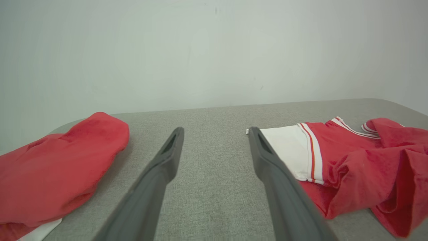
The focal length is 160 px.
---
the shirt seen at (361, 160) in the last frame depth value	180 mm
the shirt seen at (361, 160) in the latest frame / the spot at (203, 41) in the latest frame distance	479 mm
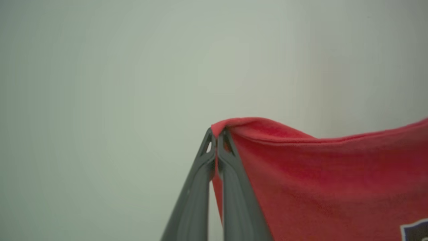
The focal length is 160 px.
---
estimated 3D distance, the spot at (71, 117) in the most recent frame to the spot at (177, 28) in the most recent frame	296 mm
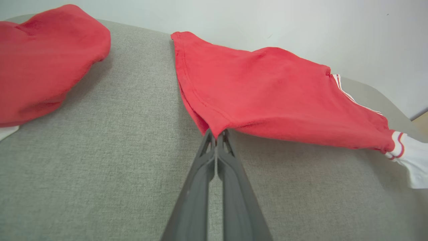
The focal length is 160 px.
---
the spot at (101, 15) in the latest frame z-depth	442 mm
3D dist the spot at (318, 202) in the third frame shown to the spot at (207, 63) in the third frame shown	242 mm
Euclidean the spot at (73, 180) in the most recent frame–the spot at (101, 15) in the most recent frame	492 mm
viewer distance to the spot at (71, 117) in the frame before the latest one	325 mm
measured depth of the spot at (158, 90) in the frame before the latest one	351 mm
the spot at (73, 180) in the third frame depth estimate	134 mm
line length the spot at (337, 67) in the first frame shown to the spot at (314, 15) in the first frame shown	226 mm
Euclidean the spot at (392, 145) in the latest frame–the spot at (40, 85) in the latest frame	429 mm
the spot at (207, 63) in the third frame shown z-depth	267 mm
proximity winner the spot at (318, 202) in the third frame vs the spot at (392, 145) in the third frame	The spot at (318, 202) in the third frame
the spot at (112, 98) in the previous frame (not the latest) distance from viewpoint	336 mm
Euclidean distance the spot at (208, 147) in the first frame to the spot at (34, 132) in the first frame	684 mm
